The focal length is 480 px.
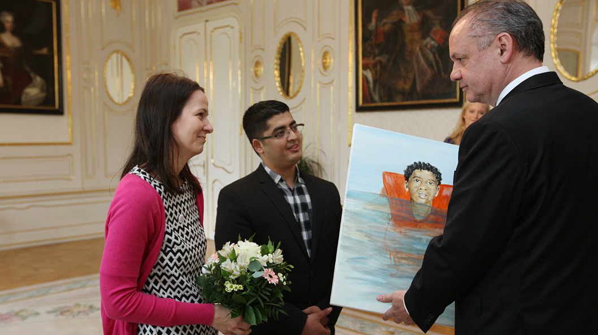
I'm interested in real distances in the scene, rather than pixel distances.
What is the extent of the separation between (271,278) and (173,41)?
8098mm

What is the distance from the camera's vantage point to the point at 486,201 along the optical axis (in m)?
1.38

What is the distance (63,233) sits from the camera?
323 inches

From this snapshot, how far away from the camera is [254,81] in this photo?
7.61 meters

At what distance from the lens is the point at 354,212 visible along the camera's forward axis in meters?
1.87

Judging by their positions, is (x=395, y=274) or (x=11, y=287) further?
(x=11, y=287)

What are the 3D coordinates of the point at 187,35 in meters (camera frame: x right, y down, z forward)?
(-2.01, -2.38, 8.65)

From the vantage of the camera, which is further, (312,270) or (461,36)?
(312,270)

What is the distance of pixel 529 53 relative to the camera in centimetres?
150

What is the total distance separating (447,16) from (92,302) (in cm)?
495

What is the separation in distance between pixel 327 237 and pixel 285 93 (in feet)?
16.8

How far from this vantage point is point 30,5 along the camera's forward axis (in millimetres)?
7780

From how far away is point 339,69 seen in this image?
650cm

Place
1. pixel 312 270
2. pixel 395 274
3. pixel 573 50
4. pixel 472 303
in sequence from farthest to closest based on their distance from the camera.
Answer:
pixel 573 50
pixel 312 270
pixel 395 274
pixel 472 303

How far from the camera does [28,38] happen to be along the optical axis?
779cm

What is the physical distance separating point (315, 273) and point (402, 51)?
14.1ft

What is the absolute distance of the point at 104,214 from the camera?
8.74 m

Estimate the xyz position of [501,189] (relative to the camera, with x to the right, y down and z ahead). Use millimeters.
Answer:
(562, 62, 1357)

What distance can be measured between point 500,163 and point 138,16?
9.04 meters

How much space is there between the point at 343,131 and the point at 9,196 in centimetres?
539

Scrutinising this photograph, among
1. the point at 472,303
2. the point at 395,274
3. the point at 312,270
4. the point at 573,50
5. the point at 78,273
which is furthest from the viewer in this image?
the point at 78,273

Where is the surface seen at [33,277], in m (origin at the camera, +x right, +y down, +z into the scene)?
(-3.29, 1.37, 5.95)

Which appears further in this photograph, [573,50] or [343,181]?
[343,181]
